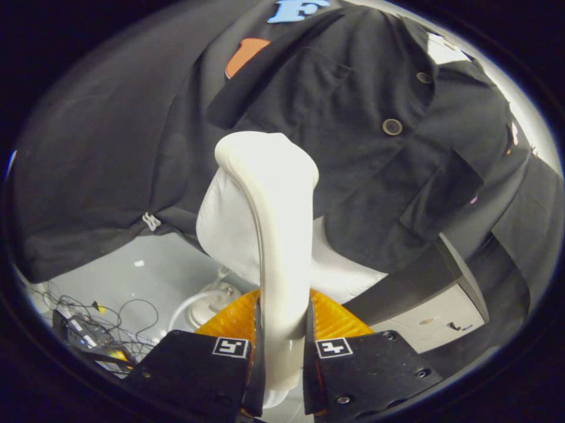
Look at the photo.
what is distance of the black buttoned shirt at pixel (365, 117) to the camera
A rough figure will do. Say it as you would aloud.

one hundred ninety-four millimetres

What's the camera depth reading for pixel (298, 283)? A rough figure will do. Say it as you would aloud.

one hundred ten millimetres

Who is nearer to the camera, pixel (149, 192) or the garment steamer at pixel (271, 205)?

the garment steamer at pixel (271, 205)

